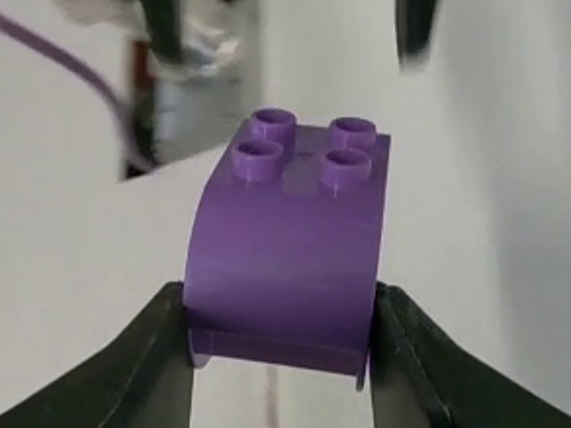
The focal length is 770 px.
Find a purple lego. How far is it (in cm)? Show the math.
Pixel: (292, 210)
Endpoints: (192, 232), (379, 251)
Apparent span = sqrt((379 - 192)**2 + (251 - 232)**2) = 188 px
Real span ~ 3.2 cm
Distance = focal length * real span / apparent span = 770 * 3.2 / 188 = 13.1 cm
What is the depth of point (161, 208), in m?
0.512
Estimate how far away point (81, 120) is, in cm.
59.5
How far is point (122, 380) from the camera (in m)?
0.095
